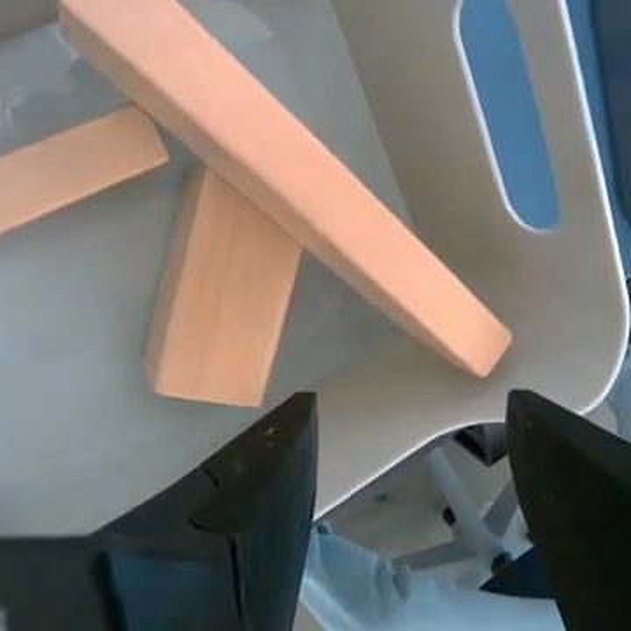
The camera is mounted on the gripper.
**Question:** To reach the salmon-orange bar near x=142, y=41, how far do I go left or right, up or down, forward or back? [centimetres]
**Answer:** left 4.8, then up 6.8, then forward 1.5

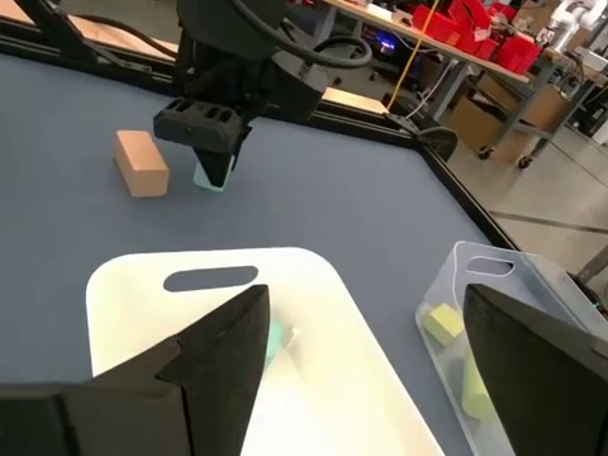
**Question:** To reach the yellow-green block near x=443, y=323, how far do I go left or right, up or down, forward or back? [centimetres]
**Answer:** right 8.5, then down 13.1, then forward 18.8

